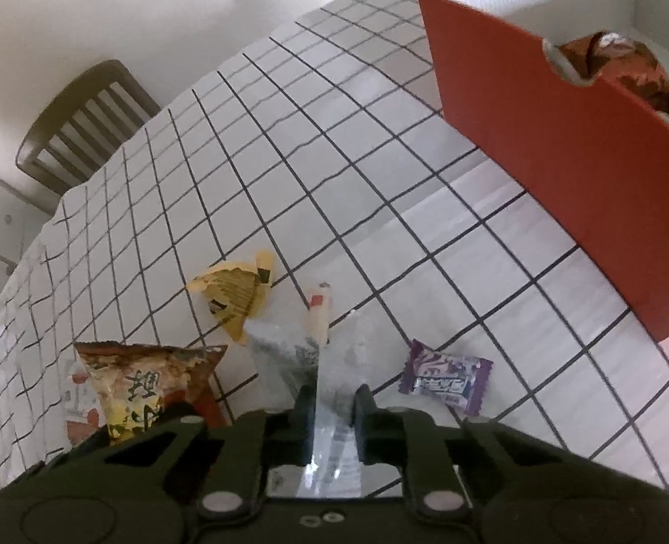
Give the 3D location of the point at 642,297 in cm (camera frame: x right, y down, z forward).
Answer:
(15.4, 0.8, 14.1)

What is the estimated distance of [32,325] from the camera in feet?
1.103

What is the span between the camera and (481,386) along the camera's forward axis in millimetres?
169

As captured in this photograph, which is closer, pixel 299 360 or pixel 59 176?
pixel 299 360

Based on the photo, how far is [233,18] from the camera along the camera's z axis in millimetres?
858

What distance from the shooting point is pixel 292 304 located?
9.03 inches

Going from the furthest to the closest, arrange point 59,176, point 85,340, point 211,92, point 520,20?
point 59,176 > point 211,92 > point 85,340 > point 520,20

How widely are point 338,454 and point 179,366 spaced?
10.3 cm

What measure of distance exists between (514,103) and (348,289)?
14.0 cm

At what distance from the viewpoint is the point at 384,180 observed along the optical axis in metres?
0.244

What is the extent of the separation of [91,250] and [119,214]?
52 millimetres

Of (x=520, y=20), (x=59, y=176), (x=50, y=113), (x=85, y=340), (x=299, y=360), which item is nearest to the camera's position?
(x=299, y=360)

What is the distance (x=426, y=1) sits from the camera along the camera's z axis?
16.0 cm

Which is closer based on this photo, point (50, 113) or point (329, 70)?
point (329, 70)

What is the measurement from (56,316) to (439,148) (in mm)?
407

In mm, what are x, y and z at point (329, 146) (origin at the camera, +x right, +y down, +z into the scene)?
(-4, -96, 276)

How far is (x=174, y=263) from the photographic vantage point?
28.3cm

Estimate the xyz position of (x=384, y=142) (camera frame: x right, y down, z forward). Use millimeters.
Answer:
(35, -94, 259)

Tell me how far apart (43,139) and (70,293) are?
0.779 m

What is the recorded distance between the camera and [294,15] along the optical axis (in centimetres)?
93.3

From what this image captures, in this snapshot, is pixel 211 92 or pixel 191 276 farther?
pixel 211 92

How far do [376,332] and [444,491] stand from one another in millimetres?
147

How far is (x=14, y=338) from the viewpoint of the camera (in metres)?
0.357
